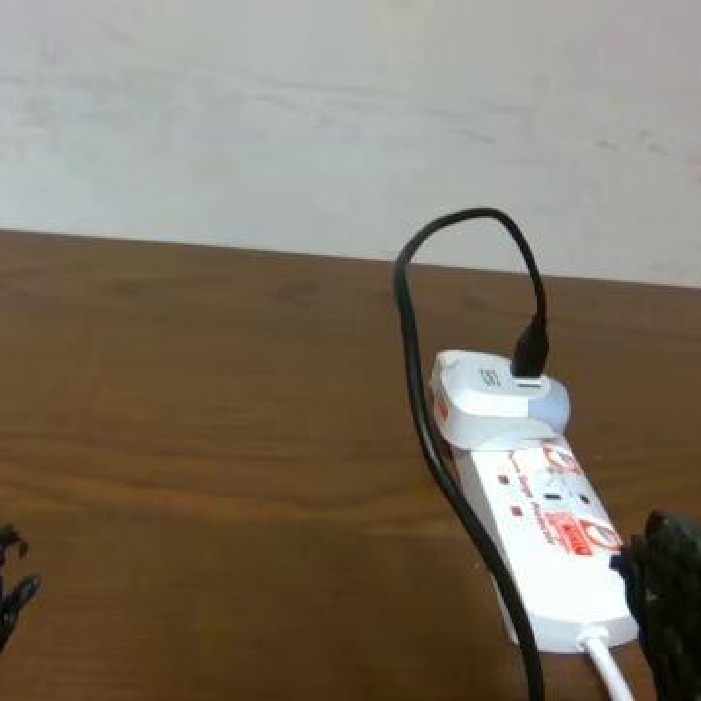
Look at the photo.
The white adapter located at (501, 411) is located 11 in from the end effector's fingertips.
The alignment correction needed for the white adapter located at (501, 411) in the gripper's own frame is 4 in right and 4 in down.
